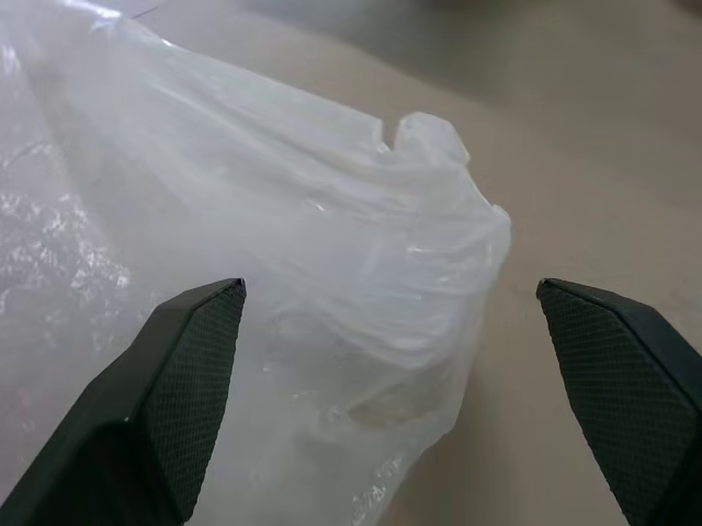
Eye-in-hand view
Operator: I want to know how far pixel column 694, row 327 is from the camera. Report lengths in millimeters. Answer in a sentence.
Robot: Pixel column 694, row 327 lies at roughly 121 mm from the camera.
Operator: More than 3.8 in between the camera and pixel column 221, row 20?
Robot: Yes.
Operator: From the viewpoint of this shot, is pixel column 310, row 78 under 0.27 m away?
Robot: Yes.
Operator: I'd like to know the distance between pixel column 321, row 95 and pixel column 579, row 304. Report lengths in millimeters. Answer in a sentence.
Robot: Between pixel column 321, row 95 and pixel column 579, row 304, the distance is 131 mm.
